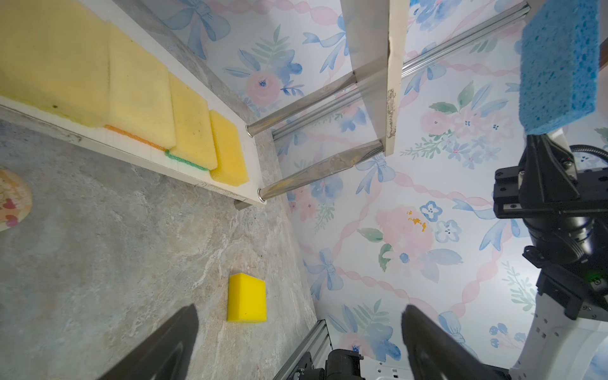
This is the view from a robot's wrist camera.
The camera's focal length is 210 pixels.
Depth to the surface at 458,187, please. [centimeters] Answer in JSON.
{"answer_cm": 68.8}
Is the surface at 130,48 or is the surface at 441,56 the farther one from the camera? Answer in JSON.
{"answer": "surface at 441,56"}
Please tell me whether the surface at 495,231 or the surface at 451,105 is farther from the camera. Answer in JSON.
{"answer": "surface at 451,105"}
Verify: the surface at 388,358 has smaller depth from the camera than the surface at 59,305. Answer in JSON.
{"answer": false}
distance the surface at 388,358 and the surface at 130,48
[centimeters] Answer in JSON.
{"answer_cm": 91.1}
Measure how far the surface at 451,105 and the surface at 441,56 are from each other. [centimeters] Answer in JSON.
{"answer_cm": 19.1}
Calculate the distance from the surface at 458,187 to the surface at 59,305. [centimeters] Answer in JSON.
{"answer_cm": 89.3}
